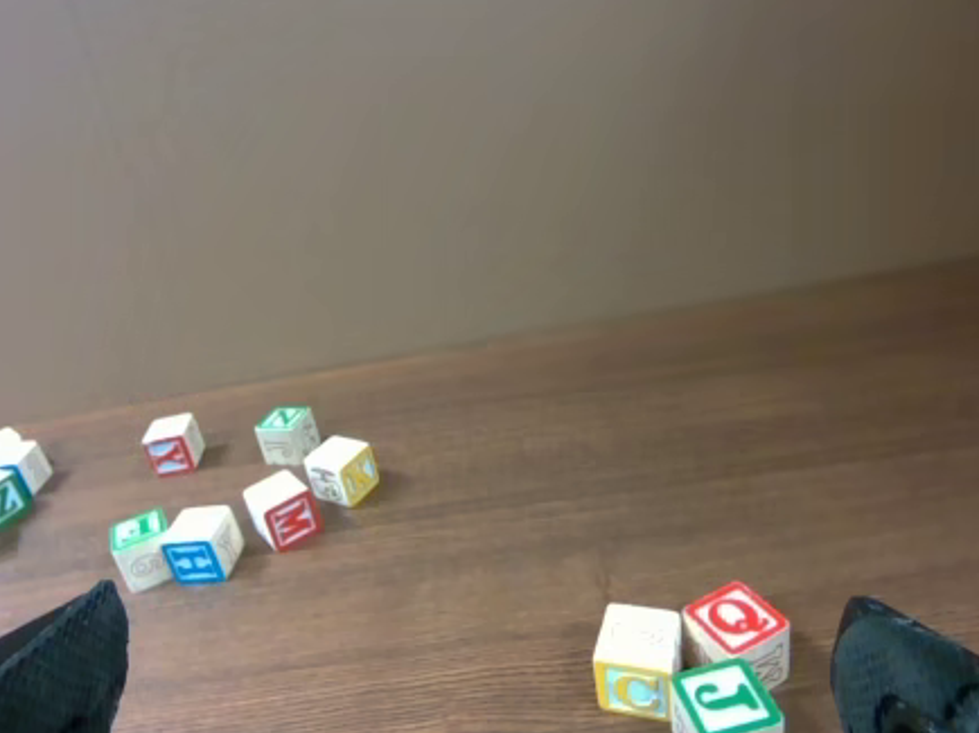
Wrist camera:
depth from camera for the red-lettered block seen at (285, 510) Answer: 41.3 cm
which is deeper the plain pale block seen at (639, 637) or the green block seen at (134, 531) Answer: the green block
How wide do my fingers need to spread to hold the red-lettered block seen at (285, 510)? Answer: 3.4 cm
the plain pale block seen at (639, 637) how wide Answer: 3.2 cm
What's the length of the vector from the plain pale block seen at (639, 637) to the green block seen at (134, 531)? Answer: 28.4 cm
